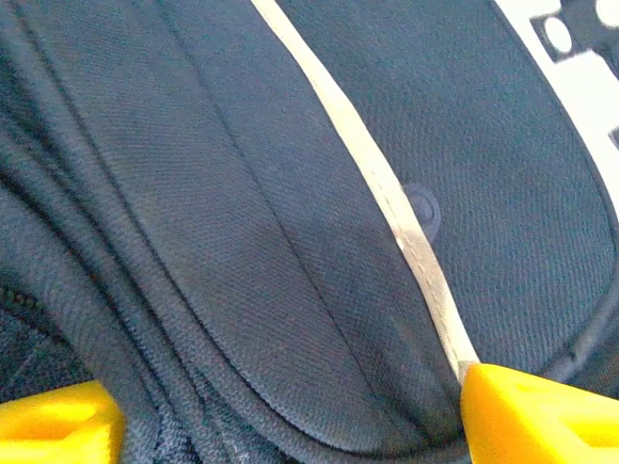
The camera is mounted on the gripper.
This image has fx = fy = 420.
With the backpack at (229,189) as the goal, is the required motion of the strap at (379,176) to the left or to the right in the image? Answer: left
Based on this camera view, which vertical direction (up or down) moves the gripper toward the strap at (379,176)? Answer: up
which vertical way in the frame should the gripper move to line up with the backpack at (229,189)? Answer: up
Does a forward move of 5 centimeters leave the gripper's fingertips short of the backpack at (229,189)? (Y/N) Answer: N
